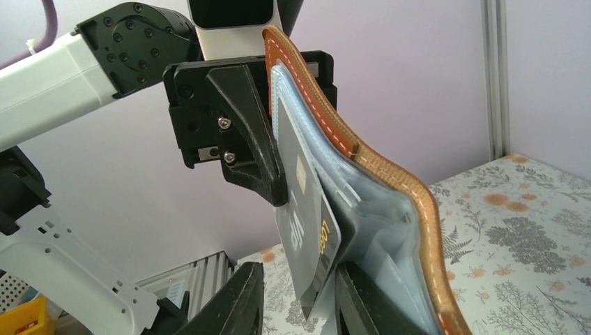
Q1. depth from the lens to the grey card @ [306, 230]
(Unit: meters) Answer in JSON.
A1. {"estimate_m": 0.101}

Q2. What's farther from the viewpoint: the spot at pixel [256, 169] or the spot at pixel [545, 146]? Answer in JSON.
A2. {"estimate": "spot at pixel [545, 146]"}

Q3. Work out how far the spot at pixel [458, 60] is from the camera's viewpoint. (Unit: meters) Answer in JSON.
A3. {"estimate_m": 0.640}

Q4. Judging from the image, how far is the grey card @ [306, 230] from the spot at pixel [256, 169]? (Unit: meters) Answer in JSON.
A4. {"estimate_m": 0.061}

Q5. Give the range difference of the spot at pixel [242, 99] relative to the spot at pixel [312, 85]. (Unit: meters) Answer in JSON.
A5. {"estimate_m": 0.053}

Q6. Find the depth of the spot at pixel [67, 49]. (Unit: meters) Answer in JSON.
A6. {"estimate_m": 0.229}

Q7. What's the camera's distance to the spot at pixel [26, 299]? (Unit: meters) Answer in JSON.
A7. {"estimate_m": 0.810}

